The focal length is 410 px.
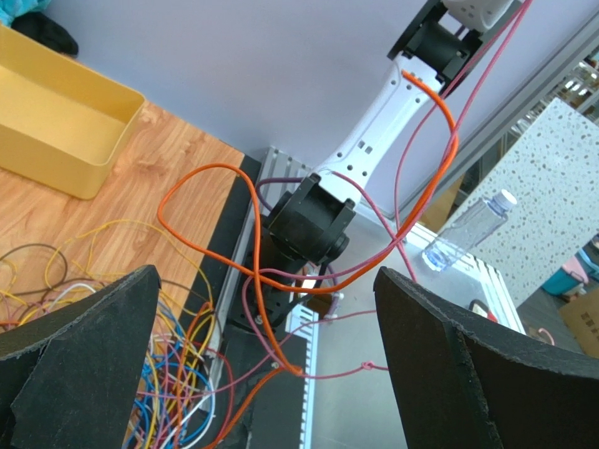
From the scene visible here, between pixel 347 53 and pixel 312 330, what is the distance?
1.432 feet

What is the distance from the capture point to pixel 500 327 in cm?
9.5

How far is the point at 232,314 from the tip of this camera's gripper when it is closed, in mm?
320

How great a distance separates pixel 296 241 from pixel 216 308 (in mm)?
120

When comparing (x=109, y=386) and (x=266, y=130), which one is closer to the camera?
(x=109, y=386)

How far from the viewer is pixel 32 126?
1.578 feet

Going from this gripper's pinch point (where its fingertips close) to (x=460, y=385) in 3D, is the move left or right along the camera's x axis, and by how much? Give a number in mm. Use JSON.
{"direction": "right", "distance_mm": 46}

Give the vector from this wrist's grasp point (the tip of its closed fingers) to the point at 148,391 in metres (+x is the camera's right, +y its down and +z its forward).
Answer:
(-0.116, 0.122, 0.184)

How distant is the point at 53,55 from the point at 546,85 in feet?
2.335

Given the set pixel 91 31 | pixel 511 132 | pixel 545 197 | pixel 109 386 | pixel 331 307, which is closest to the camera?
pixel 109 386

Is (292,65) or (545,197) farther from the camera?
(545,197)

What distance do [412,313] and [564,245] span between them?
273.6cm

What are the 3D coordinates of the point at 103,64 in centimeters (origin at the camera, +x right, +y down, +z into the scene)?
(-34.5, -28.1, 68.5)

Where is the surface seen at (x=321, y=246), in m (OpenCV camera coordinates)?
(0.022, 0.023, 0.427)

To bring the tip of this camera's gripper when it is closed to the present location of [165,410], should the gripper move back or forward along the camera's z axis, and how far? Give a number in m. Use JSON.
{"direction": "forward", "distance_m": 0.174}

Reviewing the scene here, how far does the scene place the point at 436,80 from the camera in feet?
1.555

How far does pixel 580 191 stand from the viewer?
226.4cm

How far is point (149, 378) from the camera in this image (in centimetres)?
34.1

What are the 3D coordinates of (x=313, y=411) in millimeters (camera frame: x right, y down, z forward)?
(14, 199, 430)

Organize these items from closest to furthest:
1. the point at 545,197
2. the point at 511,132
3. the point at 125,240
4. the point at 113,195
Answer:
the point at 125,240, the point at 113,195, the point at 545,197, the point at 511,132

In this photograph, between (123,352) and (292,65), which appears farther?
(292,65)

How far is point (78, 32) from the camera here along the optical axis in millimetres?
656

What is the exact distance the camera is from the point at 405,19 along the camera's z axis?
61.9 centimetres

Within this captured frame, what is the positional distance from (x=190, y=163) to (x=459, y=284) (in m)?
0.553

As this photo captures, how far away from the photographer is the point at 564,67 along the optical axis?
62.7 centimetres

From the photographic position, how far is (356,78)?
67.8 cm

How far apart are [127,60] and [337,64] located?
360 millimetres
